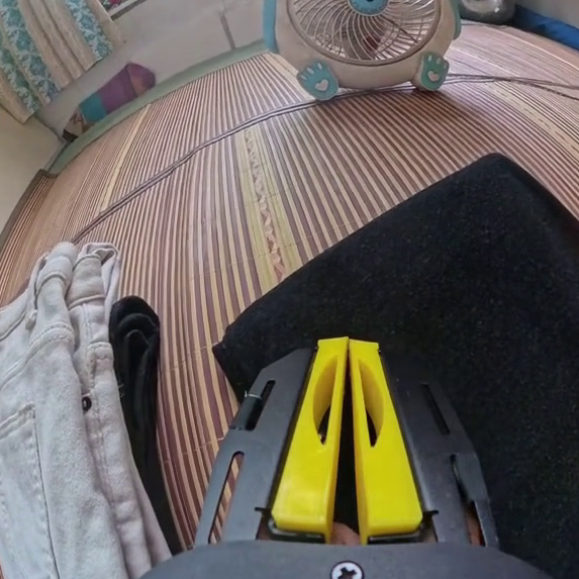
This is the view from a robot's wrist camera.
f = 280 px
**Question:** Relative to the camera, is pixel (x=139, y=235) nearer than pixel (x=150, y=182)?
**Answer:** Yes

**Question:** Relative to the camera, is pixel (x=208, y=552) nearer than pixel (x=134, y=338)?
**Answer:** Yes

**Question:** Relative to the camera, is pixel (x=216, y=332) nearer than pixel (x=485, y=432)?
**Answer:** No

**Question:** what is distance of pixel (x=479, y=418) to the camera
(in centimetres)
**Answer:** 14.4

**Question:** Give me the direct distance from pixel (x=139, y=235) to pixel (x=150, y=182). (in centimetres)
**Answer:** 16.5

**Question:** Can you estimate how far pixel (x=134, y=338) is from pixel (x=208, y=552) in centimetres?
**Answer:** 25.8

